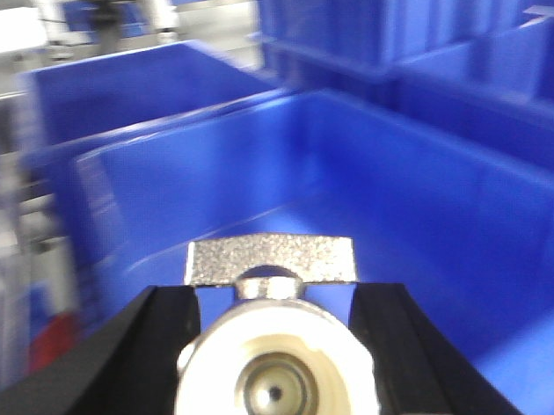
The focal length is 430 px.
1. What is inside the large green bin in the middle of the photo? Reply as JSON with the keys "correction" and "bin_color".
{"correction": "The large bin in the middle is not green.", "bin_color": "blue"}
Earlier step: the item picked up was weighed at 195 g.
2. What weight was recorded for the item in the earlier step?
The recorded weight was 195 g.
3. So how far away from us is the deep blue plastic box located at (418, 200) in this picture? Roughly is fine. Write numbers in words.
forty-eight centimetres
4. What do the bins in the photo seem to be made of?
They seem to be made of plastic.
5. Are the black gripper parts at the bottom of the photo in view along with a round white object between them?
Yes, they are.
6. Which of the spot at (273, 190) and the spot located at (273, 353) is the camera farther from?
the spot at (273, 190)
